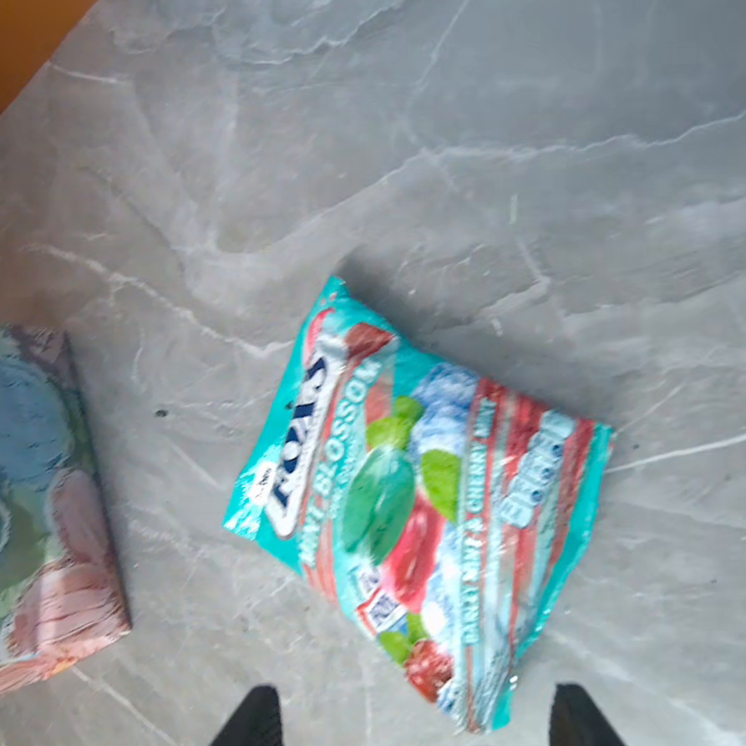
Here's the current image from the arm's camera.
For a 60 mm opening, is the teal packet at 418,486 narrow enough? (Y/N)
N.

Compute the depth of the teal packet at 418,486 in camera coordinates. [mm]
217

